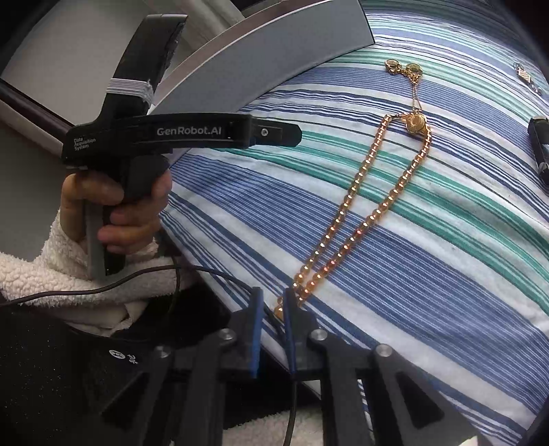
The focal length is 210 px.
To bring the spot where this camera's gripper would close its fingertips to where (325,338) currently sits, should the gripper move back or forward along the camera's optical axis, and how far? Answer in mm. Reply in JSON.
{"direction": "back", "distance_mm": 57}

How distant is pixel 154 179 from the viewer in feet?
0.46

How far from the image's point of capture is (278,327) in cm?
15.0

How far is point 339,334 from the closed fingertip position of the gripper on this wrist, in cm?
5.5

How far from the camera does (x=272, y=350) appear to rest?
14.5 cm

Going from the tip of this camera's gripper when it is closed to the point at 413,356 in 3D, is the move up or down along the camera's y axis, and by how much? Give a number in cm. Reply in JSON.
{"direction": "down", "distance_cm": 4.2}

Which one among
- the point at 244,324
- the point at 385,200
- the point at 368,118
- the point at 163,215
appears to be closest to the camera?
the point at 244,324

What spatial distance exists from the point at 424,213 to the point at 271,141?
0.12 metres

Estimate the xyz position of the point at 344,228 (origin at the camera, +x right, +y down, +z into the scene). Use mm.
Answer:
(55, -6, 154)

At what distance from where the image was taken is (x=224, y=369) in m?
0.06

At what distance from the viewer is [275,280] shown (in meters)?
0.17

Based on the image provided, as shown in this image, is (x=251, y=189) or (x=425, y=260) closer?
(x=425, y=260)

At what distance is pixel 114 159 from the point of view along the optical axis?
104 millimetres

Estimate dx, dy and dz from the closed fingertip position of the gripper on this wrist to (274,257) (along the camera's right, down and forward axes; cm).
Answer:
(0.0, -2.0, 4.7)

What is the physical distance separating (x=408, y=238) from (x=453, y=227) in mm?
38

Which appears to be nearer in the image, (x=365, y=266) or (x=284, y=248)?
(x=365, y=266)

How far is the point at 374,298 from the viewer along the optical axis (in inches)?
5.00

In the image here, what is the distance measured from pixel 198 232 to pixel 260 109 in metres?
0.19

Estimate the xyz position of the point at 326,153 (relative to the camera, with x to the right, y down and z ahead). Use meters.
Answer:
(0.051, -0.079, 0.184)

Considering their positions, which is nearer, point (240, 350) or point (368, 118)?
point (240, 350)

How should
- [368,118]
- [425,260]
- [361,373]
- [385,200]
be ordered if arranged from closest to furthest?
[361,373]
[425,260]
[385,200]
[368,118]

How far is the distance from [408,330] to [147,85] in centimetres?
22.7

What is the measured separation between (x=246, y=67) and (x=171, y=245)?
0.896 feet

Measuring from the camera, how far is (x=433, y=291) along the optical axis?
106 millimetres

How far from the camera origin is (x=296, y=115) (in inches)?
8.74

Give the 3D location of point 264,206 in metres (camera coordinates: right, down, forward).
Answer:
(-0.007, -0.029, 0.200)

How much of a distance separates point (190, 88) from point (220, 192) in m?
0.17
